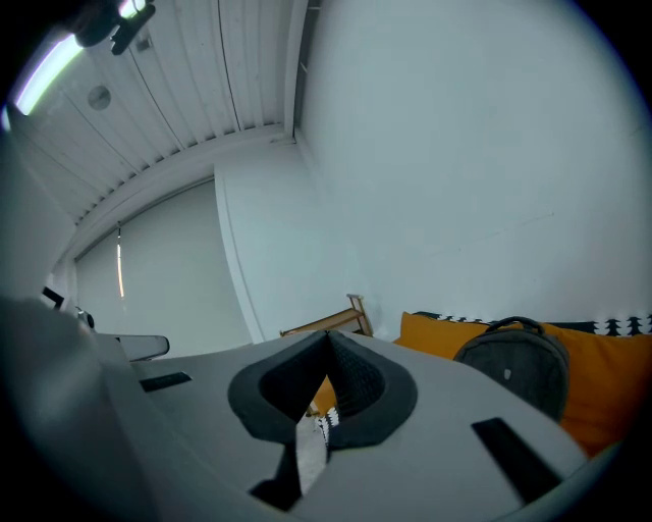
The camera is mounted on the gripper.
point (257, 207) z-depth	4 feet
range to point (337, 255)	5 feet
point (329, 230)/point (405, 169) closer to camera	Point (405, 169)
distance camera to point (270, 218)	4 feet
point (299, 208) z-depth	5 feet
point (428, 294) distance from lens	2 feet
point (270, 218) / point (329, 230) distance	2 feet
